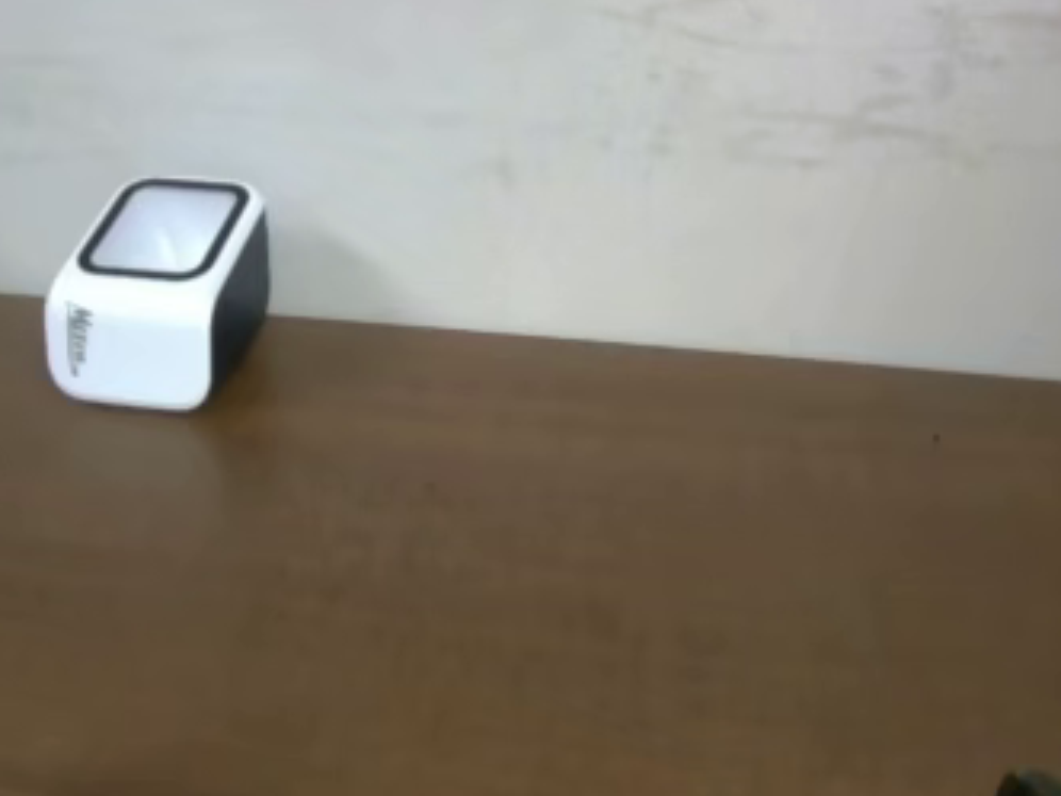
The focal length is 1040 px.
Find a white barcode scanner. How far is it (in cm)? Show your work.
Pixel: (158, 295)
Edge pixels: (49, 294), (266, 294)
Apparent size = 266 - 49 = 217 px
Real size ≈ 11.6 cm
Distance from the camera = focal length × real size / apparent size = 1040 × 11.6 / 217 = 55.6 cm
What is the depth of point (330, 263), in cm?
64.0
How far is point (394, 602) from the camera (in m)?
0.402
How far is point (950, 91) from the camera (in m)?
0.539
